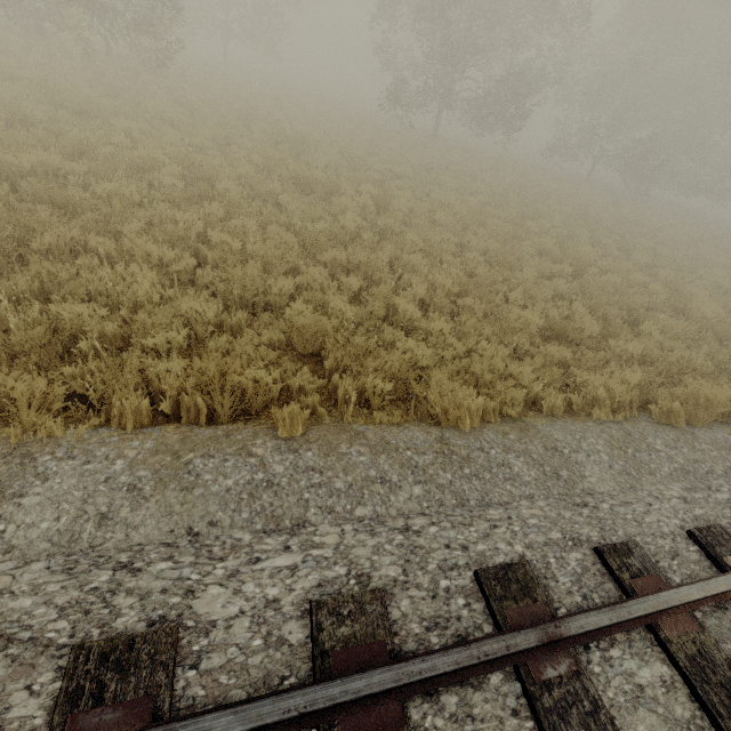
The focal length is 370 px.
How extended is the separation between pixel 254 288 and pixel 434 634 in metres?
4.81

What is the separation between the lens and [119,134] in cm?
1002

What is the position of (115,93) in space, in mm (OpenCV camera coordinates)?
(-8882, -9695, 13008)

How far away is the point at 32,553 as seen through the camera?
228cm

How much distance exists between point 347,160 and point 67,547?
16.2m

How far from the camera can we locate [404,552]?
8.95 ft

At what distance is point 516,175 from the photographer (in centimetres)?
2452

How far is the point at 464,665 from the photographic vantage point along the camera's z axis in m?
2.06

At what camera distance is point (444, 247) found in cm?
892

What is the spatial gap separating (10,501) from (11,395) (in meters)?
1.02

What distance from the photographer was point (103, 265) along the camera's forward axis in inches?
204

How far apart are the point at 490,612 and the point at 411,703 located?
78cm

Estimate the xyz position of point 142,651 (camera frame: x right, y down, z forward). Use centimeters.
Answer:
(-116, 149, 191)

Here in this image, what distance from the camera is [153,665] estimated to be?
188 centimetres

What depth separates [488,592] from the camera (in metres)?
2.58

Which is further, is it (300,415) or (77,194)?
(77,194)

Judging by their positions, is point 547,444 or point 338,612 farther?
point 547,444

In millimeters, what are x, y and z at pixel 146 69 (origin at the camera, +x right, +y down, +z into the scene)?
(-11155, -15116, 18641)

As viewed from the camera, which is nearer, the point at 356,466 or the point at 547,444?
the point at 356,466

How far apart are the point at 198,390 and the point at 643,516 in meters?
4.74

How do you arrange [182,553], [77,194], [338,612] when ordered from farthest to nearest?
[77,194], [182,553], [338,612]

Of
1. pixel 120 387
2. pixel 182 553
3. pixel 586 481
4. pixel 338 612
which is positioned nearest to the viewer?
pixel 338 612

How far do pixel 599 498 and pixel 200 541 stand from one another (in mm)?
3753
